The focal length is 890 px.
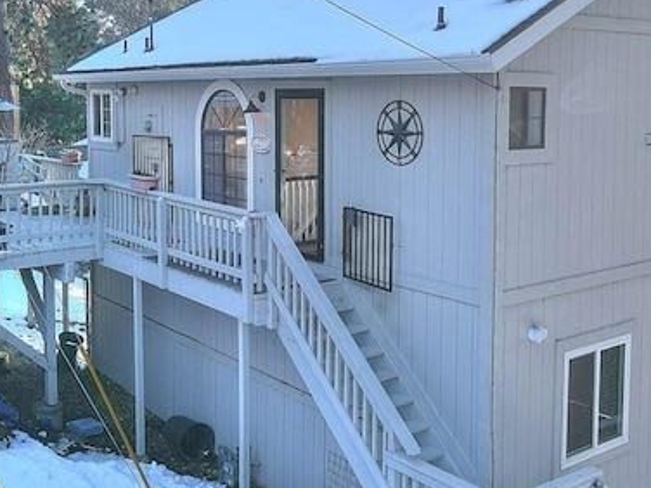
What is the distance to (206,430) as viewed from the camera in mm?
12348

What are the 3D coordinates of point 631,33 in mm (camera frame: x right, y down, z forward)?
(3113, -2149, 9321)

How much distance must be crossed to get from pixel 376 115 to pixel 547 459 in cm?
383

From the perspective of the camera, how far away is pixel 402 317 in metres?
9.07

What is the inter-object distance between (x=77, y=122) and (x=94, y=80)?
18337 mm

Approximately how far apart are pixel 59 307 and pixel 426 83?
1562 cm

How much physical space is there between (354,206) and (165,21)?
6756 mm

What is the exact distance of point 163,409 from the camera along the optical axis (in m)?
13.6

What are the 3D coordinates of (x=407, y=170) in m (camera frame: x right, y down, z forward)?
(0.81, -0.73, 8.85)

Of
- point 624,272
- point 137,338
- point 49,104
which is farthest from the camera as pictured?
point 49,104

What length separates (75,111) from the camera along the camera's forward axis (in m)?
30.8

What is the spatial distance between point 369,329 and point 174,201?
9.58 feet

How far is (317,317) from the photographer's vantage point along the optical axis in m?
8.86

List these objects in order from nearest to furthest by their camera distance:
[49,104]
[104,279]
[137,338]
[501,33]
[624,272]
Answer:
[501,33] < [624,272] < [137,338] < [104,279] < [49,104]

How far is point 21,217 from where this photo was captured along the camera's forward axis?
1179 cm

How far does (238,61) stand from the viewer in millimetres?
10025

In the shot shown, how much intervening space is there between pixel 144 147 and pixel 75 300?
11678mm

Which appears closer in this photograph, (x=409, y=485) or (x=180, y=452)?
(x=409, y=485)

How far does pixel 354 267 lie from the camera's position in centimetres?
961

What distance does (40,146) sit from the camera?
28.9m

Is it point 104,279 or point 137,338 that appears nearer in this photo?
point 137,338

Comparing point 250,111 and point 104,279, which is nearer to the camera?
point 250,111

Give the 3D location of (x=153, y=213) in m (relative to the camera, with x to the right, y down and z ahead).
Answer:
(-2.20, -0.39, 11.26)
